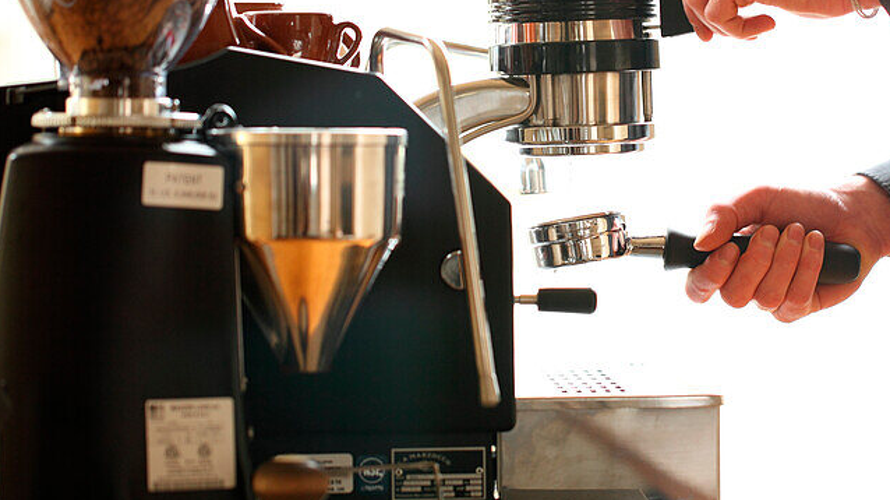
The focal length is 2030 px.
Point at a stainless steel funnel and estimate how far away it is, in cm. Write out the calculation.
Location: (315, 226)
Opposite edges: (300, 369), (328, 129)
Span in pixels = √((328 - 300)² + (369 - 129)²) = 242 px
Physical span ≈ 14.8 cm
Distance from the camera = focal length × physical span / span in pixels = 2030 × 14.8 / 242 = 124.1 cm
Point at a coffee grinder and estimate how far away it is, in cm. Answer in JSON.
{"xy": [151, 221], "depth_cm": 123.4}
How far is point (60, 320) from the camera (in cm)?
122.5
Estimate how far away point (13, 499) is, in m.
1.22
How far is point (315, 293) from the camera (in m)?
1.26
